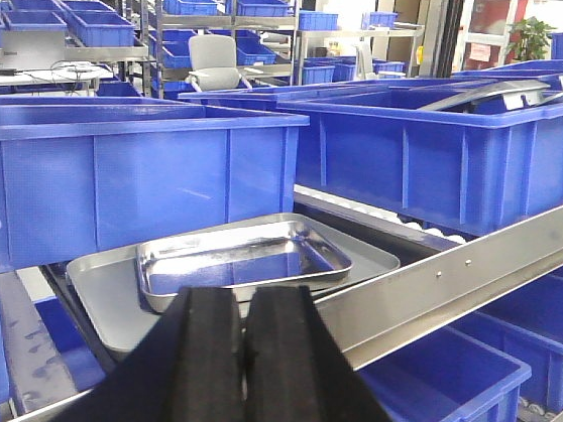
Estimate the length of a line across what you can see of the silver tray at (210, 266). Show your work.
True size: about 24.7 cm
Endpoints: (138, 278), (336, 247)
Size in the image = sqrt((336 - 138)^2 + (278 - 247)^2) = 200 px
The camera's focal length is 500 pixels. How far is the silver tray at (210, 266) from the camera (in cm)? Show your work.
Distance = focal length * true size / size in the image = 500 * 24.7 / 200 = 61.8 cm
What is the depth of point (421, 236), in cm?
67.4
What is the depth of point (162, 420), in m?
0.072
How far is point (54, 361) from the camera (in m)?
0.414
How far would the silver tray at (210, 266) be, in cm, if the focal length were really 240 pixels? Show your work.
Distance = focal length * true size / size in the image = 240 * 24.7 / 200 = 29.6 cm
